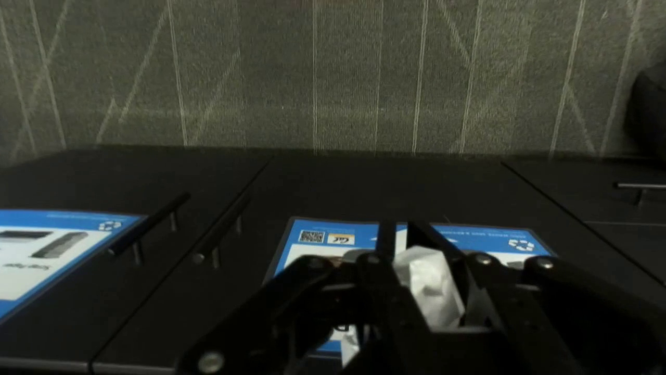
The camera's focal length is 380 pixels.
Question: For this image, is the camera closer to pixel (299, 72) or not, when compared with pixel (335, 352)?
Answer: no

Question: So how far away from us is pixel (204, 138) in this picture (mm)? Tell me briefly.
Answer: Pixel (204, 138) lies at roughly 895 millimeters from the camera.

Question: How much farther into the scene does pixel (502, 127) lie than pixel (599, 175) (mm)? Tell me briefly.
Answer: From the viewpoint, pixel (502, 127) is farther than pixel (599, 175) by approximately 128 millimeters.

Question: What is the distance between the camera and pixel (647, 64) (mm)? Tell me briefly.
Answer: In this image, the depth of pixel (647, 64) is roughly 764 millimeters.

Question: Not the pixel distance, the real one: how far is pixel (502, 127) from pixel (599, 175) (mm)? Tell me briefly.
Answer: Pixel (599, 175) lies at a distance from pixel (502, 127) of about 206 millimeters.

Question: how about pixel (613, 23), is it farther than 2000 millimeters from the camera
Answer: no

